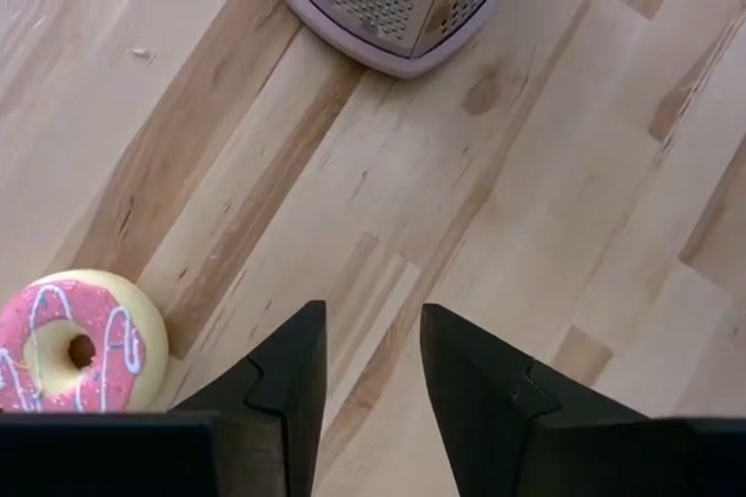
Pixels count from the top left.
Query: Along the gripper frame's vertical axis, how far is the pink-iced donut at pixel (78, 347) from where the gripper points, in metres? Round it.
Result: 0.07 down
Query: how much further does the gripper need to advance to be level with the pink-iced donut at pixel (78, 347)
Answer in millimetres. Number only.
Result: 109
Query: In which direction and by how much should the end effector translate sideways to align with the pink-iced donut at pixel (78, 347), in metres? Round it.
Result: 0.15 to the left
